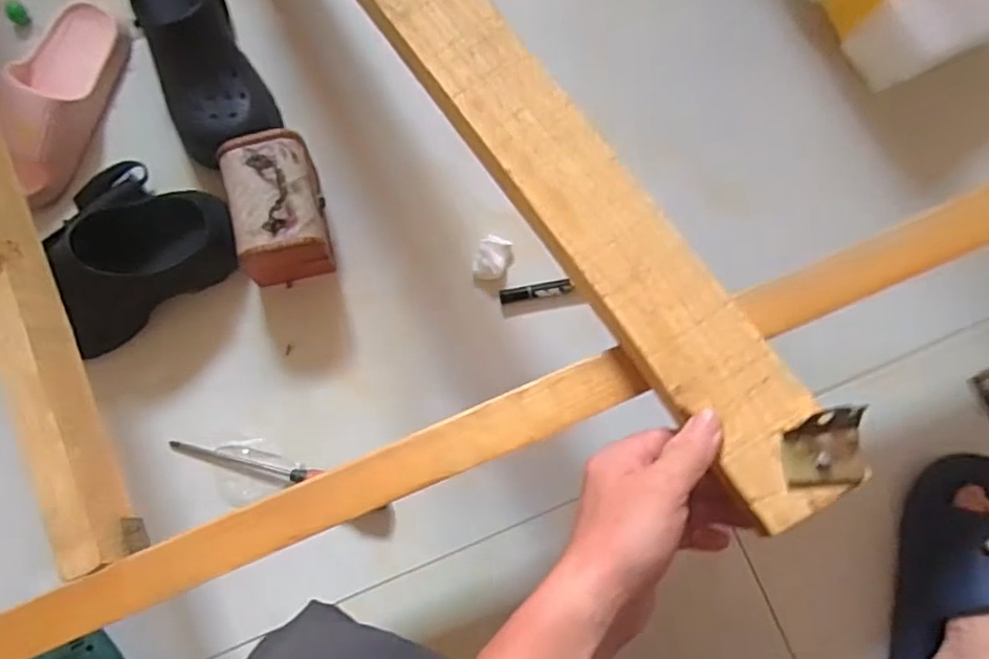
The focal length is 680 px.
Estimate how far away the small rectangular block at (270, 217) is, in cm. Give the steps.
Edge pixels: (261, 133), (292, 283)
Physical size ≈ 15.8 cm
Size in the image = √((292 - 261)² + (283 - 133)²) = 153 px
Distance = focal length · physical size / size in the image = 680 · 15.8 / 153 = 70.2 cm
